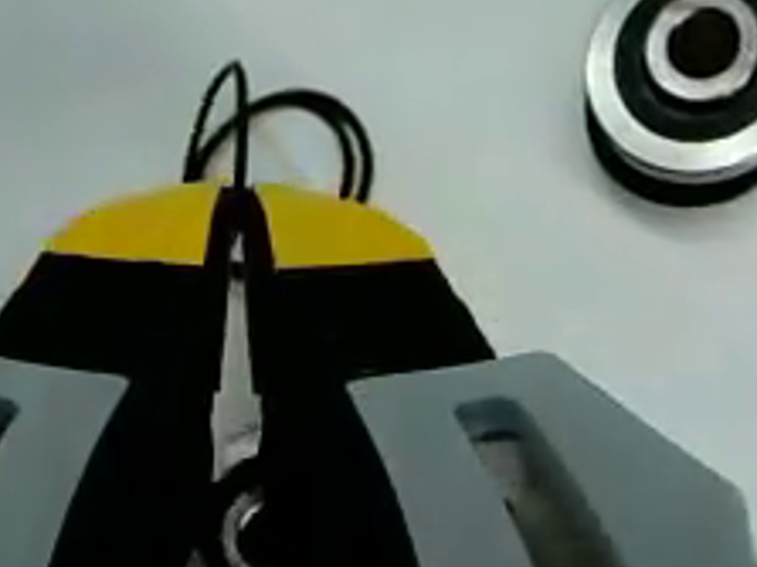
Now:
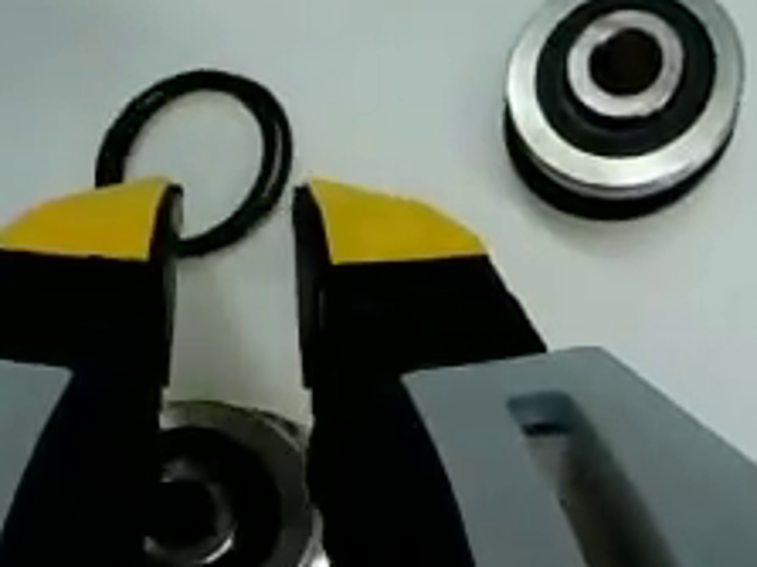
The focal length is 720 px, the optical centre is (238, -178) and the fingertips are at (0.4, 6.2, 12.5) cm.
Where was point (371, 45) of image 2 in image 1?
[441, 47]
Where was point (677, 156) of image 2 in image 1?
out of view
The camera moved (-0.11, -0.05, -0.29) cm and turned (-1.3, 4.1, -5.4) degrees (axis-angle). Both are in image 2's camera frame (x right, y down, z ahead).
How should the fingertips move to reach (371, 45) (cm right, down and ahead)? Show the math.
In image 1: (441, 47)
Lens distortion: too large to triangulate
Depth ≈ 15.1 cm
Right of the camera ≈ 2.9 cm
Down from the camera ≈ 4.9 cm
Offset = (right, down, depth) - fingertips = (2.9, 4.9, 15.1) - (0.4, 6.2, 12.5) = (2.5, -1.3, 2.6) cm
Would closing now pinch that exact spot? no
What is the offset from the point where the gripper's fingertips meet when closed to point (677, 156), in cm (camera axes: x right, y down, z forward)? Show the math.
In image 1: out of view, so can't triangulate
Depth ≈ 8.6 cm
Right of the camera ≈ 6.7 cm
Down from the camera ≈ 5.1 cm
Offset = (right, down, depth) - fingertips = (6.7, 5.1, 8.6) - (0.4, 6.2, 12.5) = (6.3, -1.1, -3.9) cm
Would closing now pinch that exact spot? no
